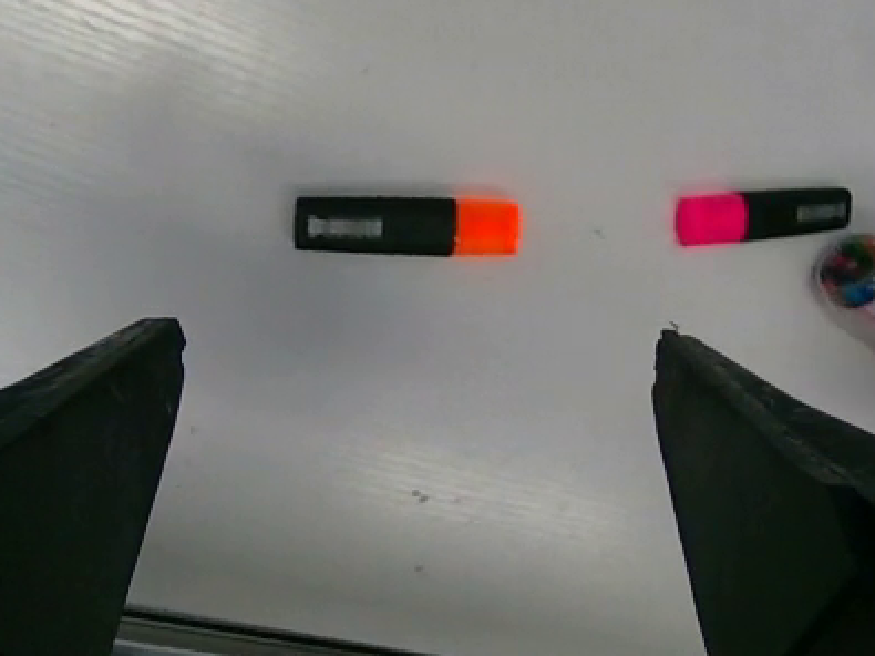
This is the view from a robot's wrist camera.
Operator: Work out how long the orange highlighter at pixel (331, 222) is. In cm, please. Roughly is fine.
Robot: 10 centimeters
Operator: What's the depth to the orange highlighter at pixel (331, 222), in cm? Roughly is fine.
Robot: 39 centimeters
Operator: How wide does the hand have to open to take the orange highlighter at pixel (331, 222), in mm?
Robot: 25 millimeters
